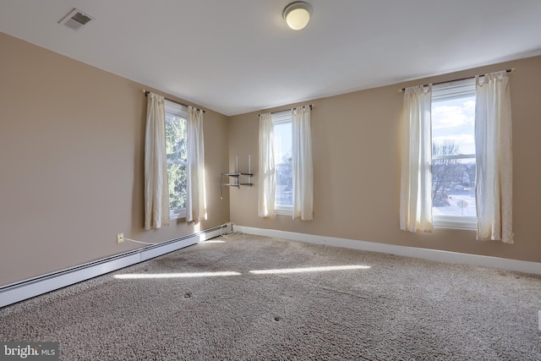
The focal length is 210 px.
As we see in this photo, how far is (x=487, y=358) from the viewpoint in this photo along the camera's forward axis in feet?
4.32

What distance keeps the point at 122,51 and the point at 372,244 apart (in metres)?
4.02

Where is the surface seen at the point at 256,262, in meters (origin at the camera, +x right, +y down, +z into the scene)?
(-0.19, 1.10, 2.86)

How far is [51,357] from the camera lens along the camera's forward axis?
53.3 inches

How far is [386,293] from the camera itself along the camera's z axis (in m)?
2.05

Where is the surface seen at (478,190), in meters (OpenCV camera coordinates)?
(2.49, 0.12, 2.56)

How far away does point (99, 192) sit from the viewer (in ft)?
8.41

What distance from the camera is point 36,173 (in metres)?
2.10

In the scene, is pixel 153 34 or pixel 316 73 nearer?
pixel 153 34

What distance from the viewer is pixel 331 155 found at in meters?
3.53

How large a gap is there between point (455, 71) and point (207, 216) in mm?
4304

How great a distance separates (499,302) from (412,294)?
2.25 feet

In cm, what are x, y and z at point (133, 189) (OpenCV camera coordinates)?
(-187, 13, 291)

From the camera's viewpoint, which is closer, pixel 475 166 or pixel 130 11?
pixel 130 11

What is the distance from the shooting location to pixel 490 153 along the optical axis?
2.50m

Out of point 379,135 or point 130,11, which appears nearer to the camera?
point 130,11

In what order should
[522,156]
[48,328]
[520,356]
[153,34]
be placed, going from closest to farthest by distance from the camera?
[520,356] < [48,328] < [153,34] < [522,156]

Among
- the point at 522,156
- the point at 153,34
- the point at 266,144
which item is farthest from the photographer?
the point at 266,144

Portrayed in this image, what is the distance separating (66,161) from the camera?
2295mm

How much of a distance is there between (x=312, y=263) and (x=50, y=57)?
3739 millimetres

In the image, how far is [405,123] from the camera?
116 inches

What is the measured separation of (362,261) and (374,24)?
2666 mm

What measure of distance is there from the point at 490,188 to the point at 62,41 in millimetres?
4830
